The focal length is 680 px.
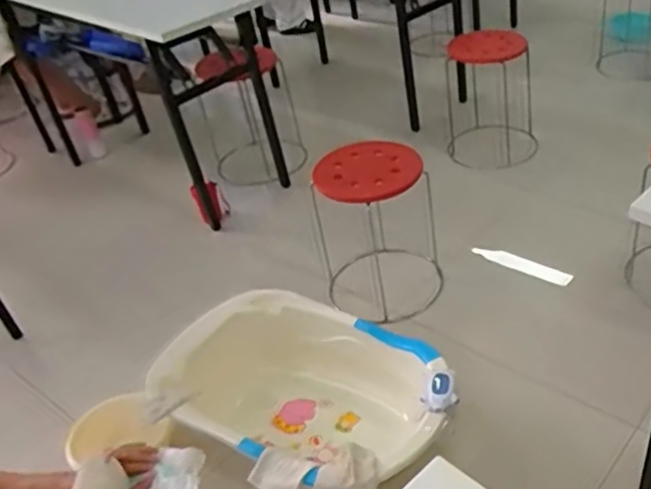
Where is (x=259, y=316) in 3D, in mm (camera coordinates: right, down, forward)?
(-161, 187, 1788)

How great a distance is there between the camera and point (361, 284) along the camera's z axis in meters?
2.101

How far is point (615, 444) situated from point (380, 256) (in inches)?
36.22

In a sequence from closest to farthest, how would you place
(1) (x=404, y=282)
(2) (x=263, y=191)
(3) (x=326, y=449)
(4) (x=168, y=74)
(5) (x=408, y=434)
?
(5) (x=408, y=434)
(3) (x=326, y=449)
(1) (x=404, y=282)
(4) (x=168, y=74)
(2) (x=263, y=191)

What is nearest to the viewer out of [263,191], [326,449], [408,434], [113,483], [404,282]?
[113,483]

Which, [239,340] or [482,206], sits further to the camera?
[482,206]

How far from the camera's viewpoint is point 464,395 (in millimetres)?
1771

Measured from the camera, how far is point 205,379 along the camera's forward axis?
1.744 meters

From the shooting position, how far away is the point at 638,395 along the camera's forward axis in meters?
1.578

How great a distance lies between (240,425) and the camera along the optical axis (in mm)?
1751

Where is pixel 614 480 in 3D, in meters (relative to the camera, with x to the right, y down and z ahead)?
(0.641, 0.528, 1.400)

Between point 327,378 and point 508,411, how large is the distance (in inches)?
18.91

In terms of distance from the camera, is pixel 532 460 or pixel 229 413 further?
pixel 229 413

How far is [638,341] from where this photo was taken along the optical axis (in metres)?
1.654

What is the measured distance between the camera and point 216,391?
5.775ft

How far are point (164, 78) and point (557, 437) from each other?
161.6cm

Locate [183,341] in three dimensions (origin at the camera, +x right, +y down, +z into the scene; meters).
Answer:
(-0.336, 0.240, 1.735)

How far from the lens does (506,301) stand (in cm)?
195.3

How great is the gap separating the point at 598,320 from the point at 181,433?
1.104 metres

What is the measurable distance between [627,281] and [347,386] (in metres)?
0.905

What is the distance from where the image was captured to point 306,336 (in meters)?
1.774

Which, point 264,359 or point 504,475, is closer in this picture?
point 504,475

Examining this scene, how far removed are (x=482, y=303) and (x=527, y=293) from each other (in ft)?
0.445
